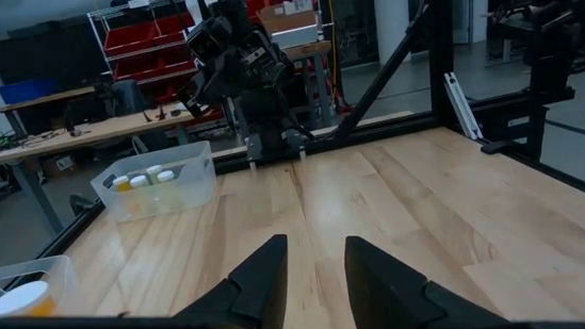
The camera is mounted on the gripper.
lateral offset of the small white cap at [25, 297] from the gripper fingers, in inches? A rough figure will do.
10 in left

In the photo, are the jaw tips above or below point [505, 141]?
Below

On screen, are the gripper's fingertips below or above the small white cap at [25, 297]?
Above

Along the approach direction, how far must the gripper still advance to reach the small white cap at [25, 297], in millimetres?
About 161 mm

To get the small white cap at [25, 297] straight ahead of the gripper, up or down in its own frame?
Down

